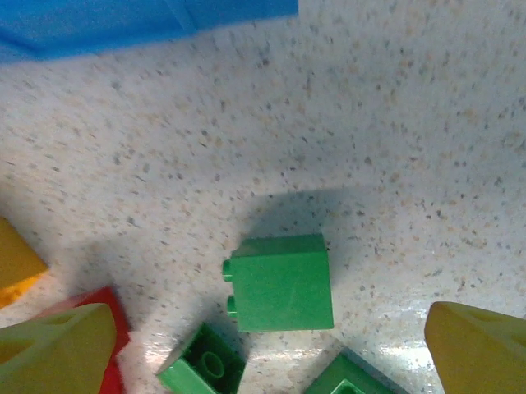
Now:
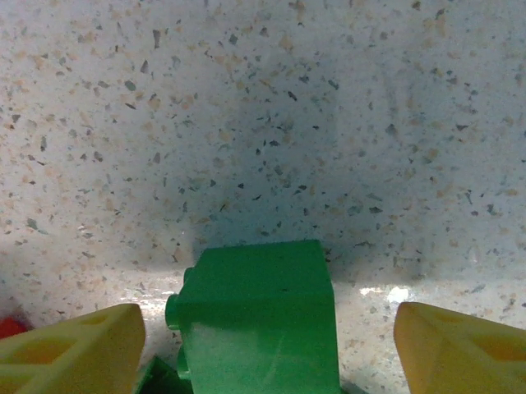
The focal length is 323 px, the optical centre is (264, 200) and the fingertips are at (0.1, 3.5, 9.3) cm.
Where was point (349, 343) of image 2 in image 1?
[346, 315]
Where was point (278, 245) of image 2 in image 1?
[295, 236]
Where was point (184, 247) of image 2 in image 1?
[230, 238]
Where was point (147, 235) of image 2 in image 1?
[206, 230]
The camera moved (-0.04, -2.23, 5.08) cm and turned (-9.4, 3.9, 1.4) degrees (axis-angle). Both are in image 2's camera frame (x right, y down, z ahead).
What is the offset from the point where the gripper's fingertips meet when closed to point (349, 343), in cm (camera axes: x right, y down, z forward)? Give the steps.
Match in image 1: (346, 315)
Lens distortion: small
Corrected for the turn = (346, 315) rotated by (9.4, -3.9, -1.4) degrees = (322, 255)
Disparity in y = 255 - 343 = -88 px
Pixels from centre = 255 - 200 = 55 px
Depth = (focal length * move down - pixels from centre * move ahead) / disparity = (323 * (-2.23) - 55 * 5.08) / (-88) = (-720.29 - 279.4) / (-88) = -999.69 / (-88) = 11.4 cm
Right of the camera = (x - centre x) * depth / focal length = (349 - 264) * 11.4 / 323 = 3.0 cm
Down from the camera = (y - centre y) * depth / focal length = (343 - 200) * 11.4 / 323 = 5.0 cm
Offset = (right, down, depth) - fingertips = (3.0, 5.0, 11.4) - (0.1, 3.5, 9.3) = (2.9, 1.5, 2.1) cm
Would closing now pinch that exact spot? no
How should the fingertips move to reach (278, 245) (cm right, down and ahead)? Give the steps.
Match in image 1: (295, 236)
Lens distortion: small
Corrected for the turn = (295, 236) rotated by (9.4, -3.9, -1.4) degrees = (273, 182)
Disparity in y = 182 - 245 = -63 px
Pixels from centre = 182 - 200 = -18 px
Depth = (focal length * move down - pixels from centre * move ahead) / disparity = (323 * (-2.23) - (-18) * 5.08) / (-63) = (-720.29 - (-91.44)) / (-63) = -628.85 / (-63) = 10.0 cm
Right of the camera = (x - centre x) * depth / focal length = (278 - 264) * 10.0 / 323 = 0.4 cm
Down from the camera = (y - centre y) * depth / focal length = (245 - 200) * 10.0 / 323 = 1.4 cm
Offset = (right, down, depth) - fingertips = (0.4, 1.4, 10.0) - (0.1, 3.5, 9.3) = (0.3, -2.1, 0.7) cm
Would closing now pinch that exact spot? no
